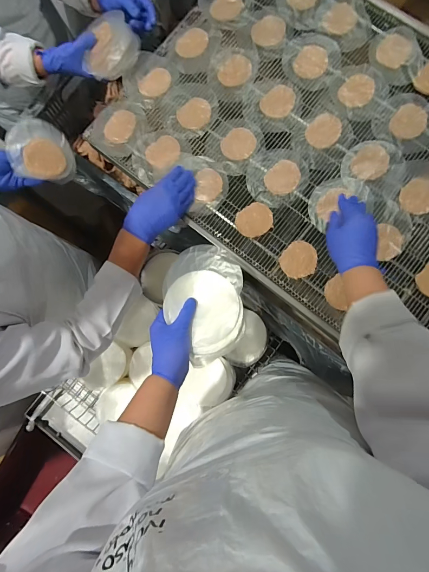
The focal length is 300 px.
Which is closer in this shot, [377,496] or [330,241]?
[377,496]

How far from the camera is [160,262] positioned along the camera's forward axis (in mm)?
797

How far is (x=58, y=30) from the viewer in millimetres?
873

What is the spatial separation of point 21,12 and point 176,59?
39.4 centimetres

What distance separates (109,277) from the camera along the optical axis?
0.521 meters

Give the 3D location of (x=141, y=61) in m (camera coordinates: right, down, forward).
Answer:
(-0.159, -0.485, 0.653)

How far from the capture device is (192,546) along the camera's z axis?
0.508 ft

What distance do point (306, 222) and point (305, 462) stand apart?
1.529 ft

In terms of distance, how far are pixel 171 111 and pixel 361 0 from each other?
46.1 centimetres

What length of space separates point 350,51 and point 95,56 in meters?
0.530

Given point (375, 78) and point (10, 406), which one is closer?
point (375, 78)

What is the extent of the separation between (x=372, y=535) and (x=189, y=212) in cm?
54.3

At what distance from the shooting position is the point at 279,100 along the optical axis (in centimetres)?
62.3

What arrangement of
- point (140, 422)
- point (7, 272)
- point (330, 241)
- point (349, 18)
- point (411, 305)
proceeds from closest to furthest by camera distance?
point (140, 422)
point (7, 272)
point (330, 241)
point (411, 305)
point (349, 18)

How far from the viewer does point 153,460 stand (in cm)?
38.2

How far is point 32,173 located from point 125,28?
13.95 inches

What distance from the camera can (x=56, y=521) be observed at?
30.9cm

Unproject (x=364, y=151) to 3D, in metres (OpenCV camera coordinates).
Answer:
(0.297, -0.266, 0.598)

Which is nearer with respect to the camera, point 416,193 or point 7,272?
point 7,272

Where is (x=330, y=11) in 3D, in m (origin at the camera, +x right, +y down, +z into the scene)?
(0.246, -0.582, 0.639)

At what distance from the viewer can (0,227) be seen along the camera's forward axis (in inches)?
19.28

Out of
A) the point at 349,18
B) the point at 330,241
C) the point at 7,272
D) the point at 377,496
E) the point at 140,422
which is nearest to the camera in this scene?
the point at 377,496

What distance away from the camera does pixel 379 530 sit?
0.167m
